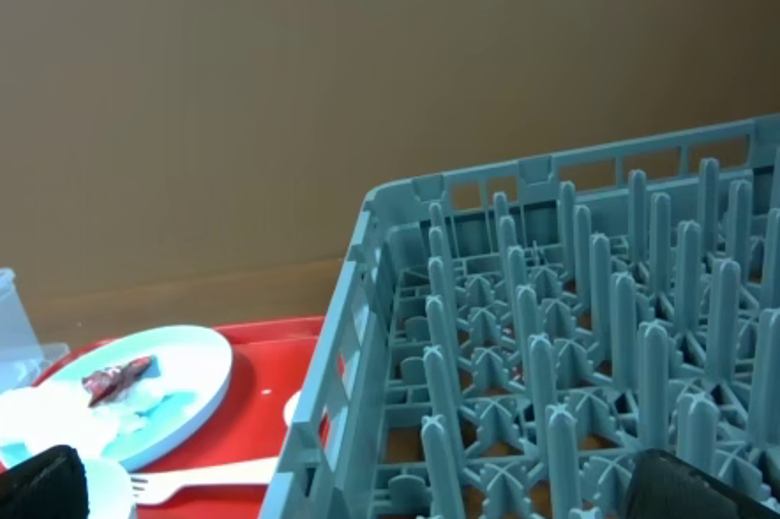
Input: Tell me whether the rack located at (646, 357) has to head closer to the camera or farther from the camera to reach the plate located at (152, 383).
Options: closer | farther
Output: farther
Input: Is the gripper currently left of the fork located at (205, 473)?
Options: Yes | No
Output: No
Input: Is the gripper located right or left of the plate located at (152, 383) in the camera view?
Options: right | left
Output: right
